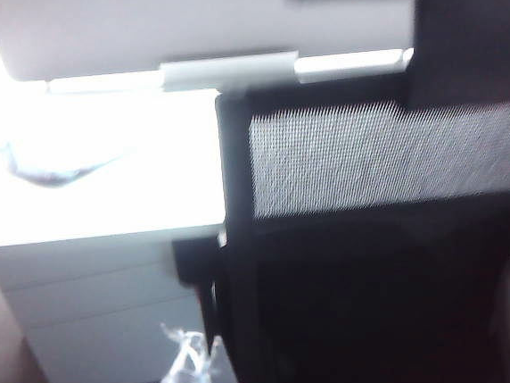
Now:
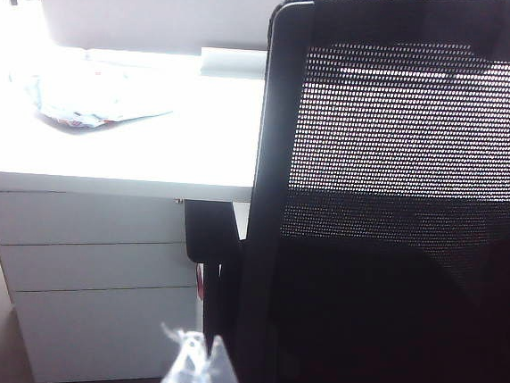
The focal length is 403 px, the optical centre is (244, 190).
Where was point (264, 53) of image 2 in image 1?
[221, 60]
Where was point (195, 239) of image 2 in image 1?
[185, 265]
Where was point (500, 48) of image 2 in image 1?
[414, 96]
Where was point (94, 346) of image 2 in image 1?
[108, 362]
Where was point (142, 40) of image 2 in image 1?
[100, 64]
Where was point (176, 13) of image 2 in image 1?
[129, 34]
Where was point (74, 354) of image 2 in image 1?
[91, 373]
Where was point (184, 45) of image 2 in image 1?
[142, 63]
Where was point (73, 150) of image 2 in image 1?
[58, 205]
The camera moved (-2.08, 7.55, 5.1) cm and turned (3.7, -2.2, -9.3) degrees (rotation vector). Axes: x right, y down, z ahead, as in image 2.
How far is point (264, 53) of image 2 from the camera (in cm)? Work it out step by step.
In image 1: (221, 60)
Lens distortion: small
Without the rotation = (221, 60) rotated by (-3.7, 2.2, 9.3) degrees = (256, 87)
Disparity in y = 87 − 53 = 34 px
Pixels from centre = 87 − 190 = -103 px
Depth = (focal length × move down − pixels from centre × move ahead) / disparity = (403 × 7.55 − (-103) × 5.1) / 34 = (3042.65 − (-525.3)) / 34 = 3567.95 / 34 = 104.9 cm
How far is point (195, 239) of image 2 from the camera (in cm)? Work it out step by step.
In image 1: (185, 265)
Lens distortion: small
Without the rotation = (185, 265) rotated by (-3.7, 2.2, 9.3) degrees = (186, 282)
Disparity in y = 282 − 239 = 43 px
Pixels from centre = 282 − 190 = 92 px
Depth = (focal length × move down − pixels from centre × move ahead) / disparity = (403 × 7.55 − 92 × 5.1) / 43 = (3042.65 − 469.2) / 43 = 2573.45 / 43 = 59.8 cm
